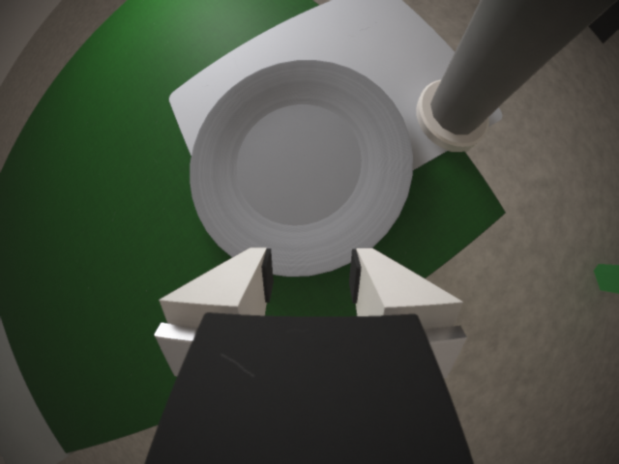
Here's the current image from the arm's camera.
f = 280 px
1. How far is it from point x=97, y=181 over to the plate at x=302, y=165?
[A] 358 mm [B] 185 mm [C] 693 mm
[A] 358 mm
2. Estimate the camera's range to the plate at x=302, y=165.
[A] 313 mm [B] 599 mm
[A] 313 mm
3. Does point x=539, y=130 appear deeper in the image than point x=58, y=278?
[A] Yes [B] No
[A] Yes
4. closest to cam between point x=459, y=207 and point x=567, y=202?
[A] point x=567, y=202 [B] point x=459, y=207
[B] point x=459, y=207
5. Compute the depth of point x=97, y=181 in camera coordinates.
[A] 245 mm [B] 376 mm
[B] 376 mm
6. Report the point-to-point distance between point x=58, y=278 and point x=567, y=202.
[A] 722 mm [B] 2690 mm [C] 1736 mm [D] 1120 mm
[C] 1736 mm
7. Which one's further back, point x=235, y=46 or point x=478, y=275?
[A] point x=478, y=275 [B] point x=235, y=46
[A] point x=478, y=275
